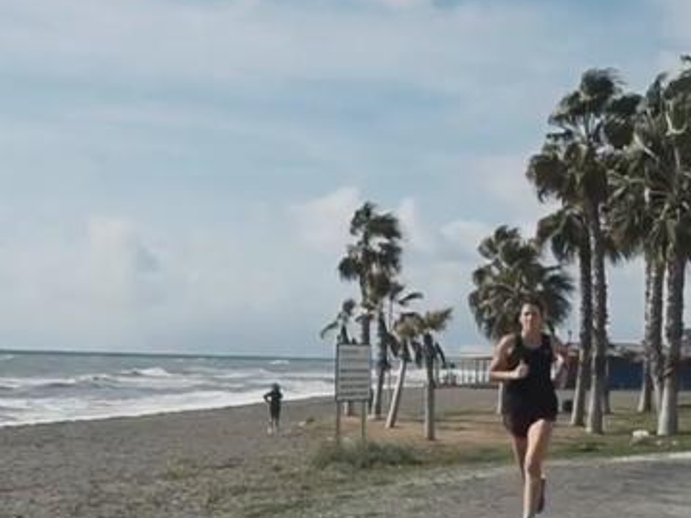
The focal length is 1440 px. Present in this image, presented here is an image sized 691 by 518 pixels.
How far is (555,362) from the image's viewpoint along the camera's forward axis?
10224 mm

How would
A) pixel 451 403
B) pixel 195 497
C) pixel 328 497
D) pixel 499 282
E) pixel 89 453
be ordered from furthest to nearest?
pixel 451 403 > pixel 499 282 > pixel 89 453 > pixel 195 497 > pixel 328 497

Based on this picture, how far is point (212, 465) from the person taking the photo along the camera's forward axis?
90.6 ft

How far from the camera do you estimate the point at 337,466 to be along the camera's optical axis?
21.4m

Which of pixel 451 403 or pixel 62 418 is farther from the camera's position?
pixel 451 403

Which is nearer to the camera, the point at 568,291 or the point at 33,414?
the point at 568,291

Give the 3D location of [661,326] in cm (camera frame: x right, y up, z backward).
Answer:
(774, -165, -3528)

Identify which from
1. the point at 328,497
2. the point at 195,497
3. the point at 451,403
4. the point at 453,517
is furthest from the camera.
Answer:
the point at 451,403

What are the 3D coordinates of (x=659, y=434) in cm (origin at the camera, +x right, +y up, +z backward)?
(668, -373, -3061)

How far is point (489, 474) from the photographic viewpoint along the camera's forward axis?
1796 cm

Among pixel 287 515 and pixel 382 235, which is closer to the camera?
pixel 287 515

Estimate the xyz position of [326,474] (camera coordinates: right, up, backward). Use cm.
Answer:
(-27, -307, -2047)

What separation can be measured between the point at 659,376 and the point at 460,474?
49.3ft

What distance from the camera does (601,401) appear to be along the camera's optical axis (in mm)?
35602

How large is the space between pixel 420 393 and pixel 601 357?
41754mm

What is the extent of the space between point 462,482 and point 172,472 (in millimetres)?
10126

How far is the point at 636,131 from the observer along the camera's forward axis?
32.1 m

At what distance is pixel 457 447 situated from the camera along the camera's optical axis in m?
30.1

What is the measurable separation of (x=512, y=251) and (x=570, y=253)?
7.38ft

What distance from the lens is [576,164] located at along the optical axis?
3514 cm

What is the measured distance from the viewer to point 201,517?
15633 millimetres

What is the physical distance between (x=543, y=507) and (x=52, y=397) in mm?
58911

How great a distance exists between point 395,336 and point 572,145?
9.40 m
